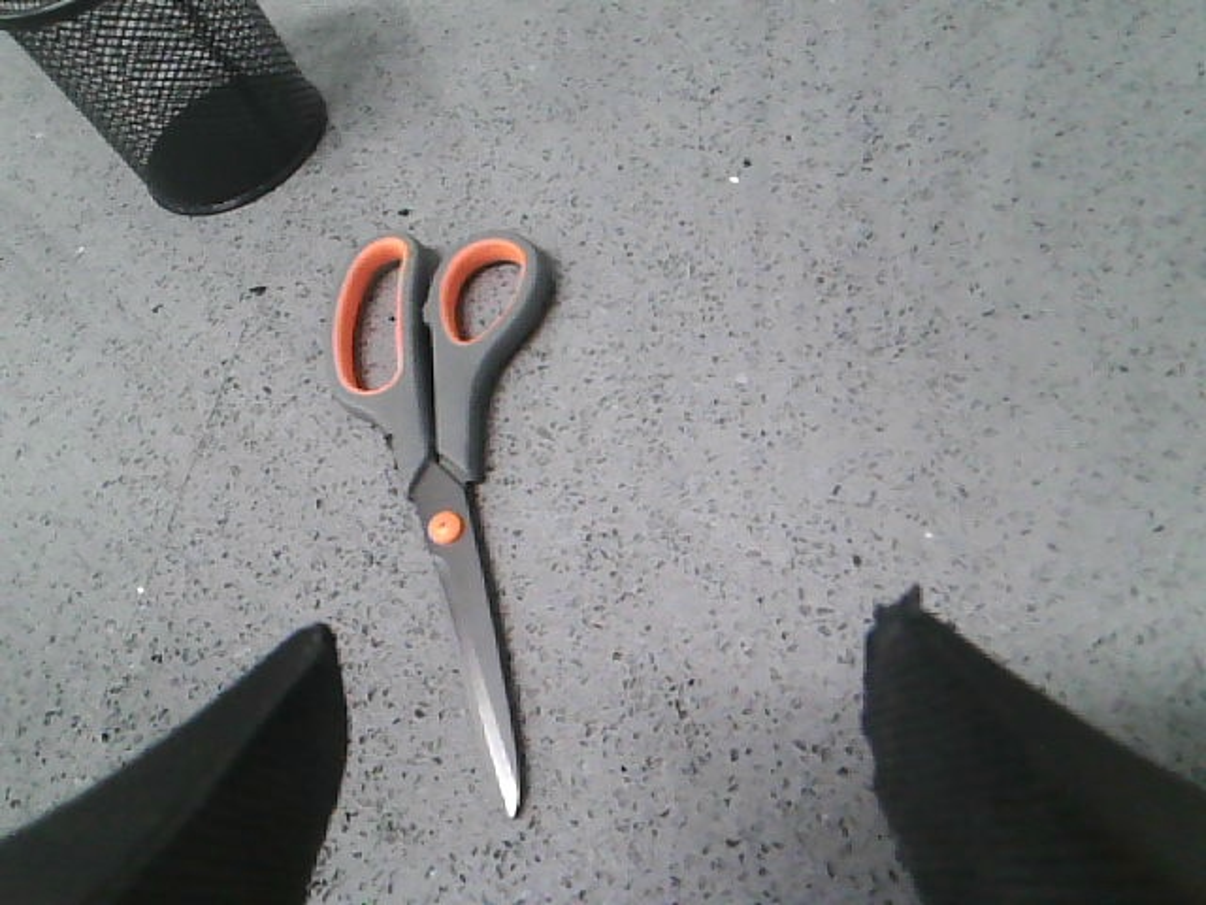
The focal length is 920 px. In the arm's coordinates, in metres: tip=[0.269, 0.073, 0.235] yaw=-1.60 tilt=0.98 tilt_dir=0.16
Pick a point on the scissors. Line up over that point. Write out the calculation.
Scissors: at (434, 406)
Going straight down, the gripper lands at: (755, 848)
Error right in the image ≈ -0.084 m
Error up in the image ≈ 0.133 m
Image right, in the arm's axes = (cos(yaw), sin(yaw)) = (cos(-1.60), sin(-1.60)) = (-0.029, -1.000)
Image up, in the arm's axes = (-sin(yaw), cos(yaw)) = (1.000, -0.029)
Move = error right * image right + error up * image up = -0.084 * (-0.029, -1.000) + 0.133 * (1.000, -0.029) = (0.135, 0.080) m
Goal = tip + move = (0.269, 0.073) + (0.135, 0.080) = (0.404, 0.153) m
Length of the move = sqrt(0.135^2 + 0.080^2) = 0.157 m
Already lined up (within 0.02 m)? 0.157 >= 0.02, so no
